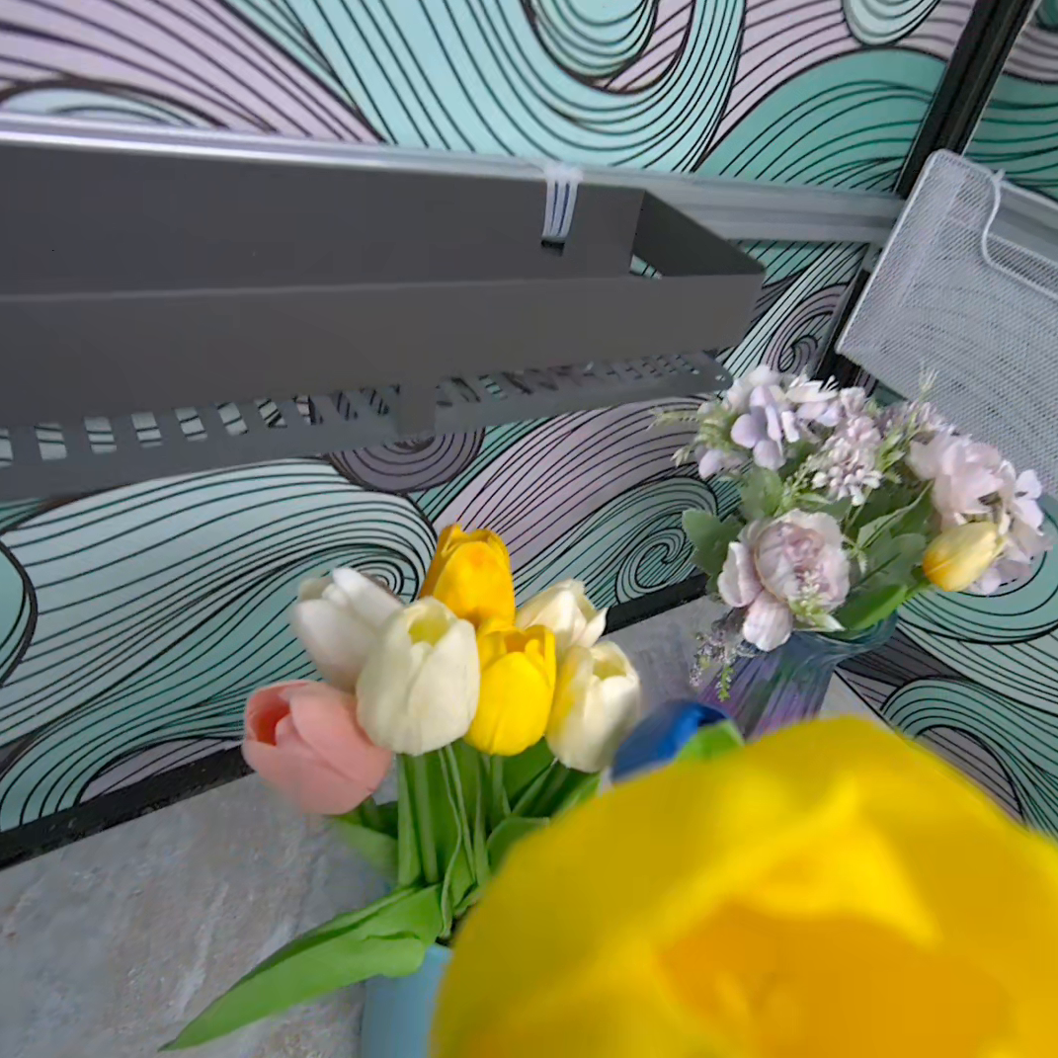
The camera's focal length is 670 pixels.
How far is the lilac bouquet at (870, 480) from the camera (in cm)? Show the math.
Physical span ≈ 19.8 cm
Opposite edges: (688, 535), (991, 445)
Apparent span = √((991 − 688)² + (535 − 445)²) = 316 px
Distance = focal length × physical span ÷ apparent span = 670 × 19.8 ÷ 316 = 42.0 cm
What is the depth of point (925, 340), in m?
0.536
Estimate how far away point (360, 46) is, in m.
0.315
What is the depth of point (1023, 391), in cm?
49.8
